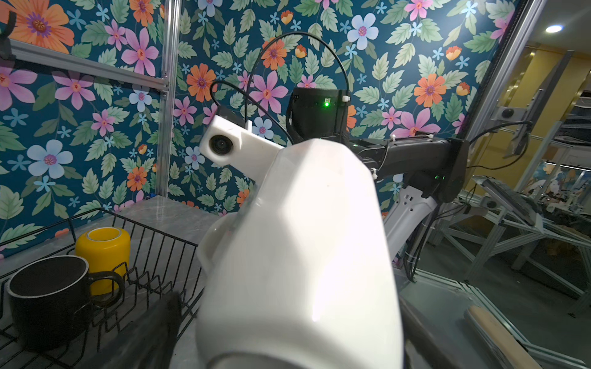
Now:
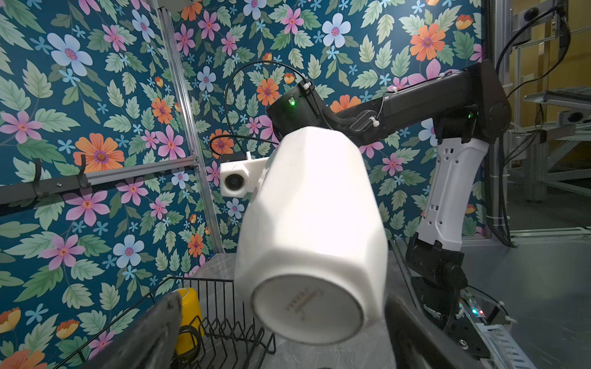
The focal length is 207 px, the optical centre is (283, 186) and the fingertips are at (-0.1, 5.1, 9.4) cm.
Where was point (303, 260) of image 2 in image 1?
[336, 360]
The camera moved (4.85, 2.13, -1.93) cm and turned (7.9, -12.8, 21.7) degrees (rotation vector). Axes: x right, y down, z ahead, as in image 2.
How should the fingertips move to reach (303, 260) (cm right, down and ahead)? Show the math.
In image 1: (336, 360)
Lens distortion: small
Corrected for the turn = (336, 360) rotated by (-7.9, 12.8, -21.7) degrees = (489, 392)
Disparity in x = 489 - 303 = 186 px
Pixels from centre = 489 - 283 = 206 px
Depth = (focal length * move right - pixels from centre * move ahead) / disparity = (207 * 4.85 - 206 * (-1.93)) / 186 = (1003.95 - (-397.58)) / 186 = 1401.53 / 186 = 7.5 cm
Right of the camera: about 0.7 cm
Down from the camera: about 2.5 cm
From the fingertips = (right, down, depth) - fingertips = (0.7, 2.5, 7.5) - (-0.1, 5.1, 9.4) = (0.8, -2.6, -1.9) cm
Is that point where the fingertips would close? no
